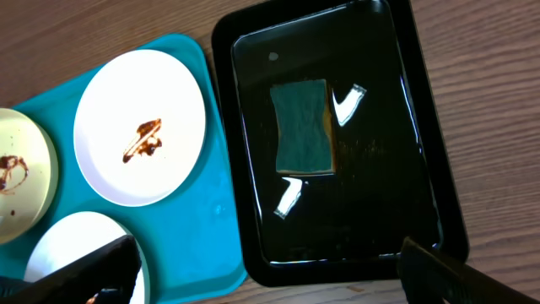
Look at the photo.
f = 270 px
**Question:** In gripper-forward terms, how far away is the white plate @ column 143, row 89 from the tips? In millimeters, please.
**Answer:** Around 270 millimeters to go.

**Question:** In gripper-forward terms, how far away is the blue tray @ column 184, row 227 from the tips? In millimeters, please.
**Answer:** Around 178 millimeters to go.

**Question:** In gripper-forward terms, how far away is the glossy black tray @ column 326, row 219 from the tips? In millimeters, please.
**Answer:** Around 148 millimeters to go.

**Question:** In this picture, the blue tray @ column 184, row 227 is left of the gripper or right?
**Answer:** Left, judging by the image.

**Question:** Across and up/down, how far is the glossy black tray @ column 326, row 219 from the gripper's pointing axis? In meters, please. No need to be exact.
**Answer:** Move 0.06 meters right and 0.10 meters down.

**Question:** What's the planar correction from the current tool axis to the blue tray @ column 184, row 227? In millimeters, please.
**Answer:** Move the gripper 97 millimeters left and 140 millimeters down.

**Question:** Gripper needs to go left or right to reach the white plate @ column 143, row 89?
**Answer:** Pretty sure it's left.

